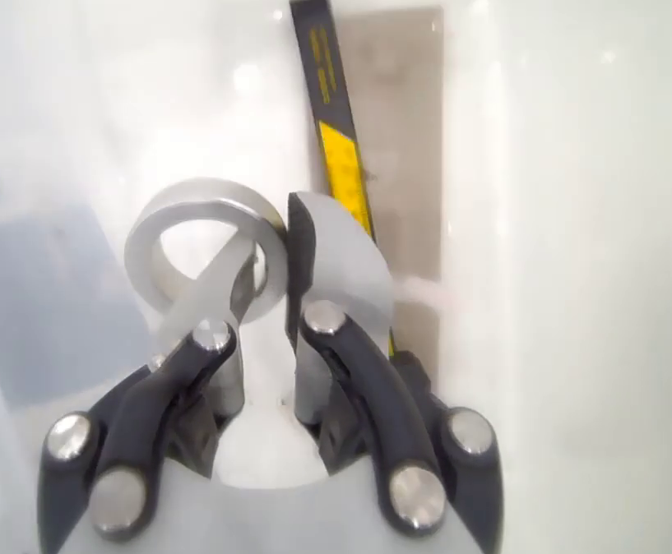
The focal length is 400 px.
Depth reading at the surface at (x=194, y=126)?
16.7 cm
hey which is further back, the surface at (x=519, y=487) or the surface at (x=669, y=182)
The surface at (x=519, y=487)
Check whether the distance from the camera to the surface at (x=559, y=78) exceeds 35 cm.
Nope
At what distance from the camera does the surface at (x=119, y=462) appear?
6.1 cm
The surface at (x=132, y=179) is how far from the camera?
17.2 cm
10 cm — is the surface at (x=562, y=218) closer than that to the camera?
Nope
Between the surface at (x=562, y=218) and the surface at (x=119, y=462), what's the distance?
19.4 cm
